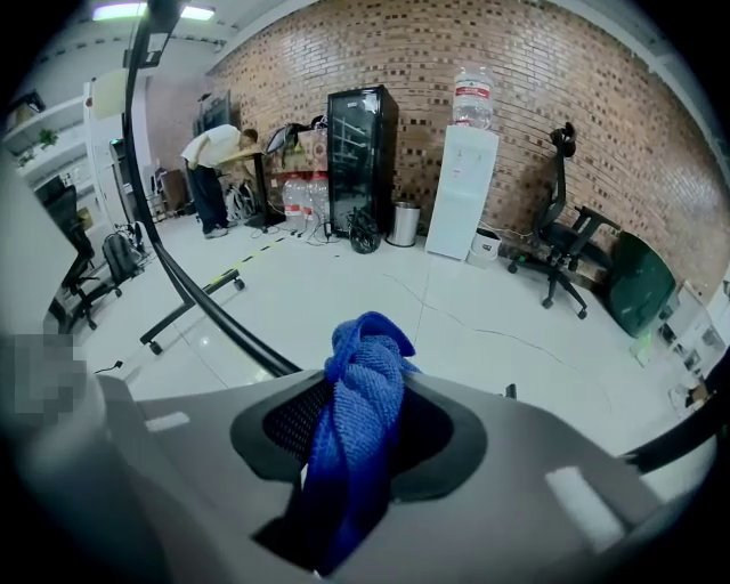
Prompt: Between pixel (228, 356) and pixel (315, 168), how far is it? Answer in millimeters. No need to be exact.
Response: 1192 millimetres

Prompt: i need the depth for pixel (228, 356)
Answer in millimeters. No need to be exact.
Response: 486 millimetres

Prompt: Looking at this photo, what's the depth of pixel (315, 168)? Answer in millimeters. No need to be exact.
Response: 1012 millimetres

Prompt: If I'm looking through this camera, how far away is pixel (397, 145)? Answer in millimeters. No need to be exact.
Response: 1039 millimetres

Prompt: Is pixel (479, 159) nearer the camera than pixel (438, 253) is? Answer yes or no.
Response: Yes

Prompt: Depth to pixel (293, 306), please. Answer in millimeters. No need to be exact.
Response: 688 millimetres

